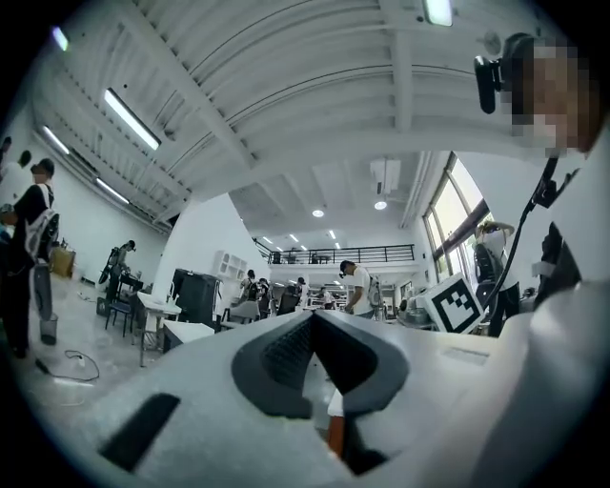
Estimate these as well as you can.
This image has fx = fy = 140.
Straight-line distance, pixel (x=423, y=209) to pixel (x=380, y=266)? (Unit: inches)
~115.4 inches
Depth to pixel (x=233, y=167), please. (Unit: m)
Pixel (x=233, y=167) sits about 1.930 meters away.
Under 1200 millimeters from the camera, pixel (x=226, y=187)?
No
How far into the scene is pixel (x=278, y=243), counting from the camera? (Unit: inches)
About 298.7 inches.
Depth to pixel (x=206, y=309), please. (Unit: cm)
Its depth is about 191.5 centimeters.
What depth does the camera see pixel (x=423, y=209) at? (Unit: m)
Its depth is about 4.753 meters.
